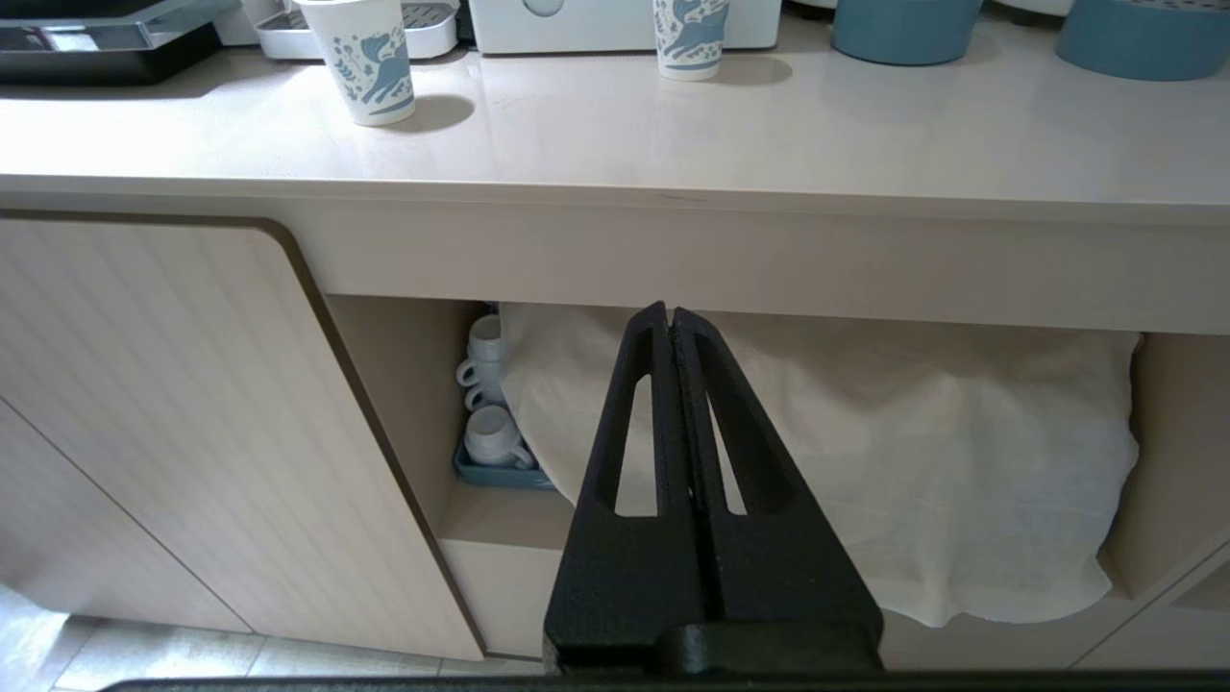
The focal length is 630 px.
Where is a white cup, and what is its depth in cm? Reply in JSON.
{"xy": [493, 435], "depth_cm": 79.2}
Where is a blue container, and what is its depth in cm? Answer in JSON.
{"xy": [898, 32], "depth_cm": 53.0}
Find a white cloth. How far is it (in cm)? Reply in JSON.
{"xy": [949, 424], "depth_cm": 65.5}
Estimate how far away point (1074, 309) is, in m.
0.43
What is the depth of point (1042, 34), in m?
0.59
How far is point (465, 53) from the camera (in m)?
0.60
